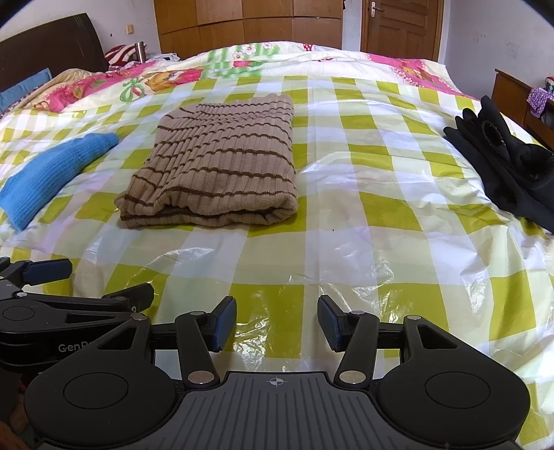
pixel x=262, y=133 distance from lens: 10.6 in
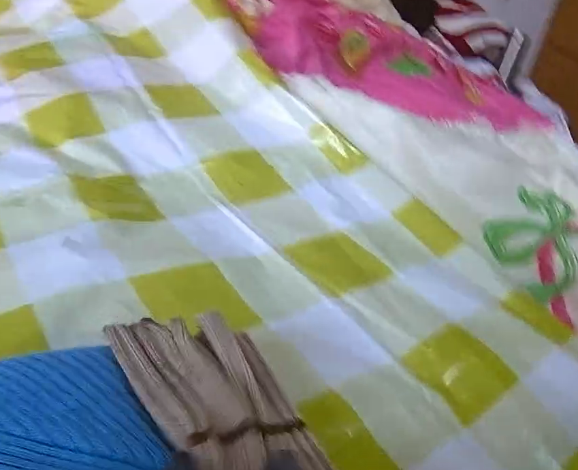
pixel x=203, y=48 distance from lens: 18.9 in
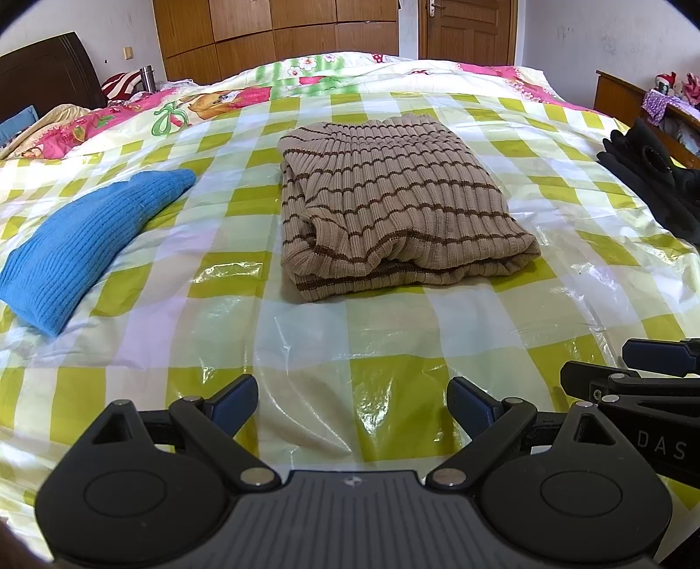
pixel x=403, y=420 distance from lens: 5.9 in
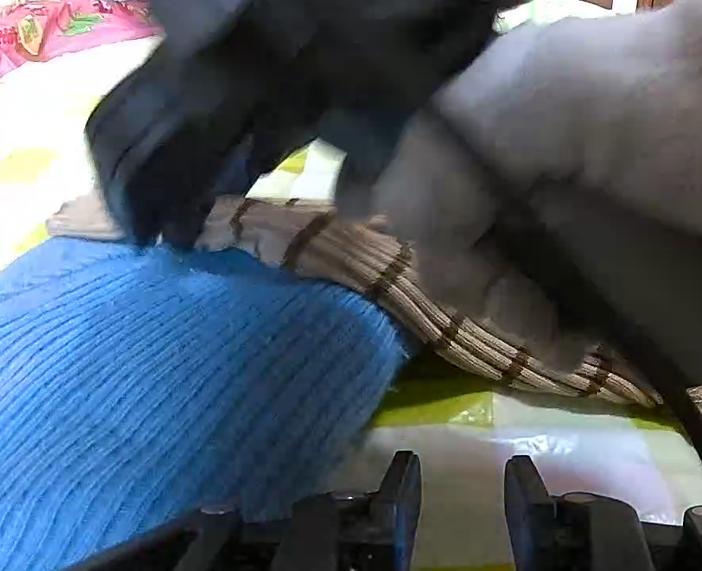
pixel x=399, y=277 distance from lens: 8.3 in
